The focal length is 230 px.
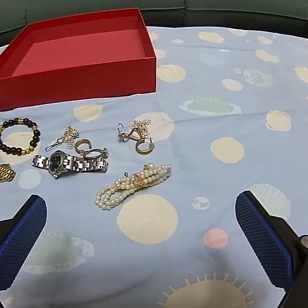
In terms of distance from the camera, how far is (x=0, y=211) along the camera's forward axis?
17.6cm

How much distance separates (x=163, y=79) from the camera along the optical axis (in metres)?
0.305

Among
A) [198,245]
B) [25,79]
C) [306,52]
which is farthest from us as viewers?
[306,52]

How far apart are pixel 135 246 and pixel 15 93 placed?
0.234 metres

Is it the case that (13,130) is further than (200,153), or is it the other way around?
(13,130)

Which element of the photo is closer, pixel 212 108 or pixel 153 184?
pixel 153 184

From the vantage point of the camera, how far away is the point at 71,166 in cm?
19.9

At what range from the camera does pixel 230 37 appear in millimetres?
406

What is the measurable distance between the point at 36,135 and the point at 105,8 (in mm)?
793

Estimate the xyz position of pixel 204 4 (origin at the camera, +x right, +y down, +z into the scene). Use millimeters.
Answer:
(222, -615, 810)

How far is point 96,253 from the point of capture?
0.526 feet

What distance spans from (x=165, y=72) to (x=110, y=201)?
0.686 ft

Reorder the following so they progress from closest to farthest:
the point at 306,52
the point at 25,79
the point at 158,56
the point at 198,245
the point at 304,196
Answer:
1. the point at 198,245
2. the point at 304,196
3. the point at 25,79
4. the point at 158,56
5. the point at 306,52

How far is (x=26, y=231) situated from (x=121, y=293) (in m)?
0.091

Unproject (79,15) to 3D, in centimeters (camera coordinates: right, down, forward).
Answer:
(-14.8, -27.4, 38.7)

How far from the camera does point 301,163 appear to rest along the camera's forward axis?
210 millimetres

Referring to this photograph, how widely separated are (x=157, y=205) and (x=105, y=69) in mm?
162

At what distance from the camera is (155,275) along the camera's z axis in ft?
0.495

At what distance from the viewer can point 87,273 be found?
150mm

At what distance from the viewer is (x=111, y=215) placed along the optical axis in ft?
0.598

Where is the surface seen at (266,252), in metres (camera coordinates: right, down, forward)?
(0.046, 0.041, 0.080)

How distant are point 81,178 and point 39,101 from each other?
0.136 m

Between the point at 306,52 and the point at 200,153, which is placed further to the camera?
the point at 306,52
